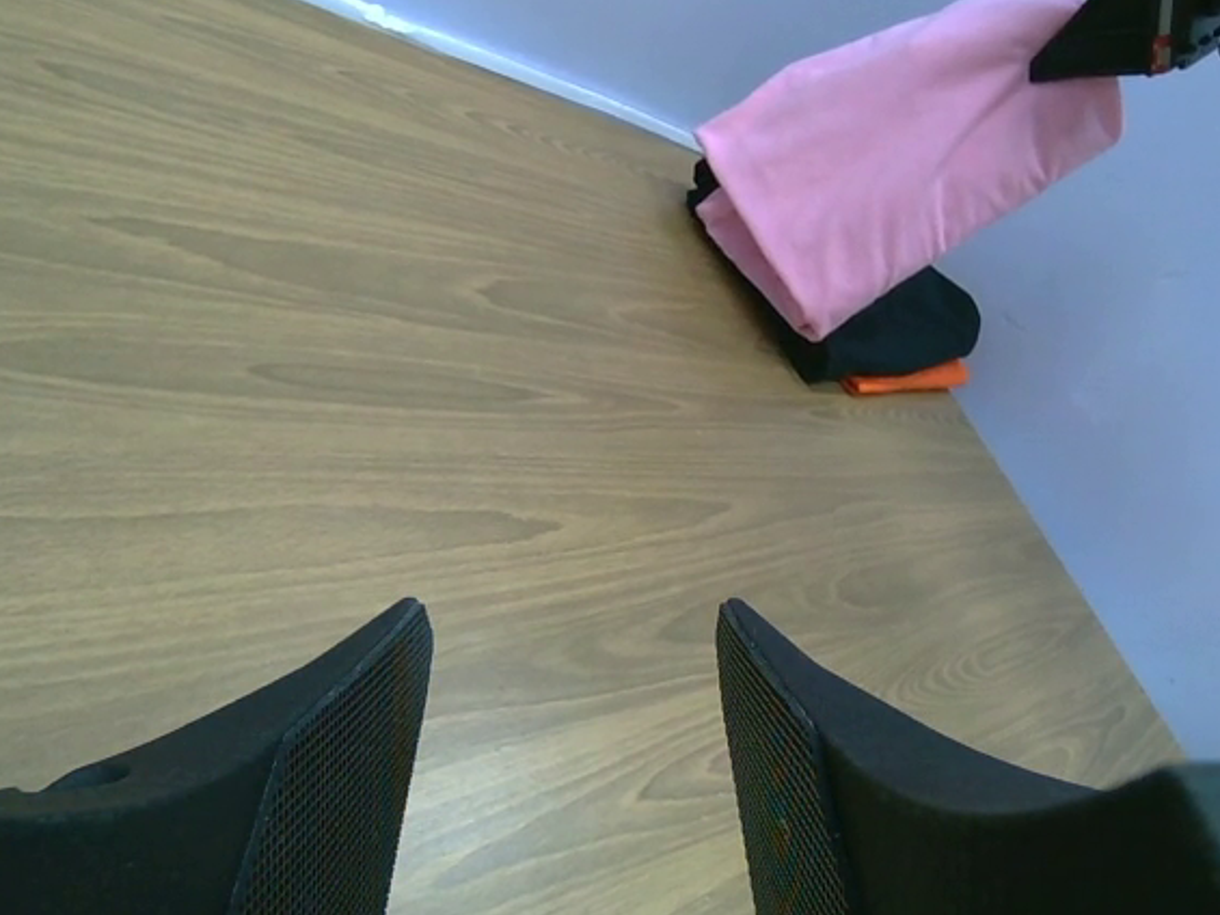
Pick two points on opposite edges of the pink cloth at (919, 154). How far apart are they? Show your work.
True span ≈ 15.6 cm
Endpoints: (847, 46), (972, 232)
Span in the image = √((972 − 847)² + (232 − 46)²) = 224 px
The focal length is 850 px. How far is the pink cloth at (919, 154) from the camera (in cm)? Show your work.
Distance = focal length × true span ÷ span in the image = 850 × 15.6 ÷ 224 = 59.2 cm
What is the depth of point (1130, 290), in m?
0.754
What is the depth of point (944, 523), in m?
0.666
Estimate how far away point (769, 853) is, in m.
0.104
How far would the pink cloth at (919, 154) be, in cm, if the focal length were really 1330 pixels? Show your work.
Distance = focal length × true span ÷ span in the image = 1330 × 15.6 ÷ 224 = 92.6 cm
